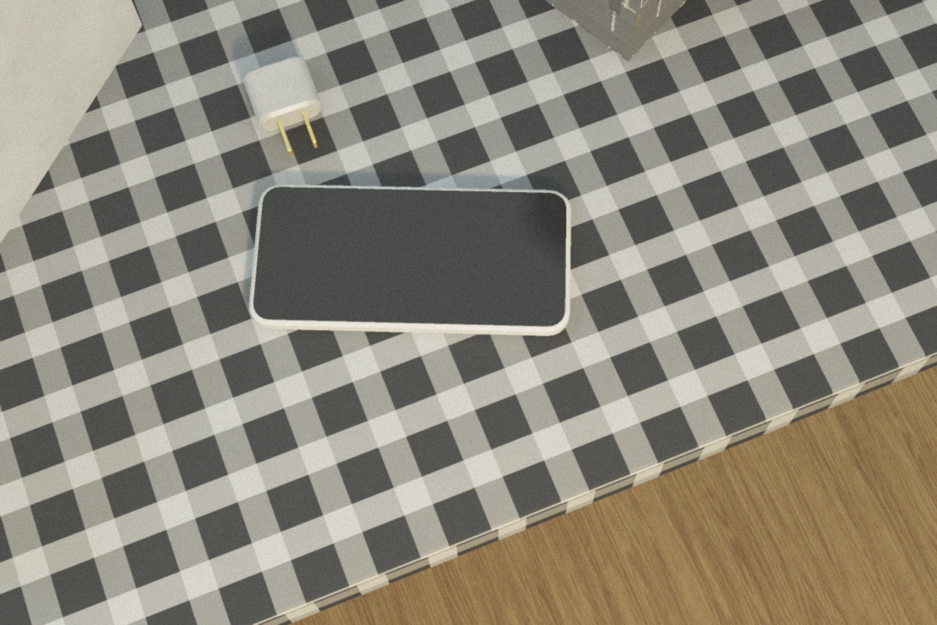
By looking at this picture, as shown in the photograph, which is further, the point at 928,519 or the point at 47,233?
the point at 928,519

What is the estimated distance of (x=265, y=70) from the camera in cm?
71.2

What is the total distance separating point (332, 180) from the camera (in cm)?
70.9

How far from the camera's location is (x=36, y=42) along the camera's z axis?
25.82 inches

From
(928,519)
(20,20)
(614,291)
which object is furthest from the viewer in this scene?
(928,519)

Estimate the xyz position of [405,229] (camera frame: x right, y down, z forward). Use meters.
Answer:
(-0.030, -0.039, 0.690)

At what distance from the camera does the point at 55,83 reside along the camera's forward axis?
68.6 cm

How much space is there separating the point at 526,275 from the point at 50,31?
244 millimetres

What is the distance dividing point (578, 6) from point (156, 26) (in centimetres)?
21.4

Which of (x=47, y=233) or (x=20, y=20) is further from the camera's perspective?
(x=47, y=233)

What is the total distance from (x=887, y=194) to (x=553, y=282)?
168mm

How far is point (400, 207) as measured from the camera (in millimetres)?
694

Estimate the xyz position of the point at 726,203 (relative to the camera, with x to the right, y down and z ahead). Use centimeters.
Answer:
(12.4, -5.2, 70.0)

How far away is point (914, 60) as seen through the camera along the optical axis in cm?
72.5

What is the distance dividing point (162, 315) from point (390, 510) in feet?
0.472

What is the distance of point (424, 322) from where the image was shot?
673 millimetres

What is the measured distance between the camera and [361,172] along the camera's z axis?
2.330ft

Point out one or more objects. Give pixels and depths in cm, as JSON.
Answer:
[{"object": "plug", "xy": [283, 96], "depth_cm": 70.7}]
